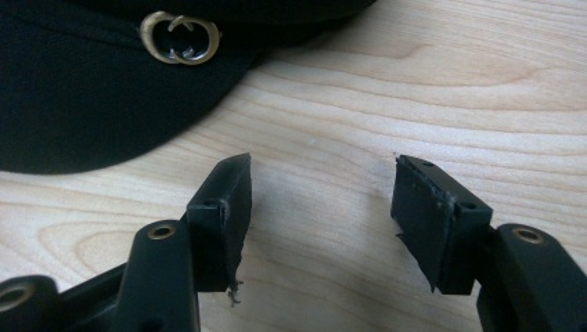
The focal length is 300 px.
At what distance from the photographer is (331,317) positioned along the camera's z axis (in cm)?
9.6

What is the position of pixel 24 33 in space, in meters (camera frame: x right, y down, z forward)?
(-0.088, -0.043, 0.098)

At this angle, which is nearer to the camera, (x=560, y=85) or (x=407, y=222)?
(x=407, y=222)

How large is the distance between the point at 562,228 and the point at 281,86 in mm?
121

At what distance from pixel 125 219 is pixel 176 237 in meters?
0.06

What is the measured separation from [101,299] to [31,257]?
0.222 feet

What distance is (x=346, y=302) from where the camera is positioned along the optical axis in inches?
3.85

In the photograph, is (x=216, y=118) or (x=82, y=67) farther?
(x=216, y=118)

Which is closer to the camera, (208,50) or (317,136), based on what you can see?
(208,50)

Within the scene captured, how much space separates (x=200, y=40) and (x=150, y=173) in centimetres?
5.4

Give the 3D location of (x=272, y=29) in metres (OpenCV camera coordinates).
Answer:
(-0.008, -0.054, 0.118)

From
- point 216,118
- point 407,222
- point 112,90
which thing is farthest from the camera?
point 216,118

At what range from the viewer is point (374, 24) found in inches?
5.99

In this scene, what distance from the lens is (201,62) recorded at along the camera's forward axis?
11.0cm

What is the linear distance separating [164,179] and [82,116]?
3.6 centimetres

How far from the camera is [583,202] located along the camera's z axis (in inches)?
4.43

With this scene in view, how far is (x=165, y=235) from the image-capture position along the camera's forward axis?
0.07 m

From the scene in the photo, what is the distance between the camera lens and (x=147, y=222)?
109 millimetres

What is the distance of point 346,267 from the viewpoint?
0.336ft

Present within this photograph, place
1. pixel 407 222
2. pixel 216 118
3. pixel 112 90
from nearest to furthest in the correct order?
pixel 407 222 < pixel 112 90 < pixel 216 118

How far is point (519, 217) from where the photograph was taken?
0.11 m

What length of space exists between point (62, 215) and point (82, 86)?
4.8 cm

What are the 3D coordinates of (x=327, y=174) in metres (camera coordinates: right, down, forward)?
(0.013, 0.004, 0.117)
